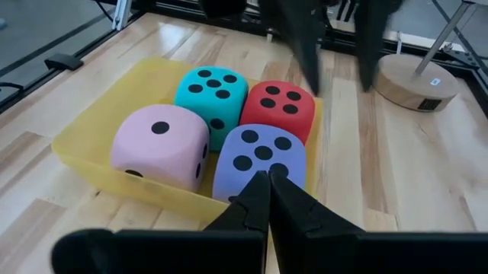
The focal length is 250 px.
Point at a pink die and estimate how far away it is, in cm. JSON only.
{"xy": [160, 148], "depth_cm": 22.3}
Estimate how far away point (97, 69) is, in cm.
42.9
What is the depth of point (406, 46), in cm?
54.6
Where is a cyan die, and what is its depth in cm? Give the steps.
Location: (212, 87)
Edges: (180, 81), (238, 121)
Size in the image = √((238 − 180)² + (121 − 81)²) = 70 px
True size ≈ 8.3 cm
Depth = focal length × true size / size in the image = 250 × 8.3 / 70 = 29.6 cm
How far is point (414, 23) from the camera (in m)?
2.90
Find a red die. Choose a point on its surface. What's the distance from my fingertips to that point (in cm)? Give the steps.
Where the fingertips would meet: pixel (268, 180), depth ≈ 10.9 cm
Red die: pixel (280, 105), depth ≈ 27.7 cm
Ahead = object depth − fingertip depth = 27.7 − 10.9 = 16.8 cm
Right of the fingertips ≈ 2.9 cm
Down from the fingertips ≈ -5.5 cm
Distance = √(ahead² + right² + down²) = √(16.8² + 2.9² + (-5.5)²) = 17.9 cm
